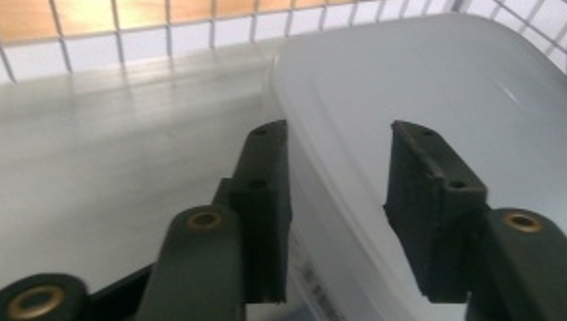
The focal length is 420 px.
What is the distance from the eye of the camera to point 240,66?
24.2 centimetres

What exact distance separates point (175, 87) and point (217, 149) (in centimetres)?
4.7

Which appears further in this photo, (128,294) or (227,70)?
(227,70)

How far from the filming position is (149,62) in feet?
0.759

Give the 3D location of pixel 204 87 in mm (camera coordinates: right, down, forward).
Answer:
(-41, -38, 224)

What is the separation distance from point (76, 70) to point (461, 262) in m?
0.226

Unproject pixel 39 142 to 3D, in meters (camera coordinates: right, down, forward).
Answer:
(-0.103, -0.008, 0.184)

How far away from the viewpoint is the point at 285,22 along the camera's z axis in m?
0.314

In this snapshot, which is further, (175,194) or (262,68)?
(262,68)

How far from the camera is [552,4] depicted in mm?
425

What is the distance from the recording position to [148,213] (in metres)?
0.169

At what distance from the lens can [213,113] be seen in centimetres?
21.3

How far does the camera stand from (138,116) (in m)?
0.203

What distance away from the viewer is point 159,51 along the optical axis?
25.7 centimetres

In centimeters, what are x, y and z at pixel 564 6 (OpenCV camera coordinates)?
(29.8, -16.3, 42.6)

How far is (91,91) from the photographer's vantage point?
8.22 inches

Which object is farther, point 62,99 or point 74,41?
point 74,41

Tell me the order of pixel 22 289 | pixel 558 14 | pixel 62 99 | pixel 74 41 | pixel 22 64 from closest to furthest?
pixel 22 289, pixel 62 99, pixel 22 64, pixel 74 41, pixel 558 14

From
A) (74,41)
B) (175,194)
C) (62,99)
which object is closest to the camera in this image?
(175,194)

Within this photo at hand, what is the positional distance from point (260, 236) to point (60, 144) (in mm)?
139

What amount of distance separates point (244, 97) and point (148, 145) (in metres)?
0.059
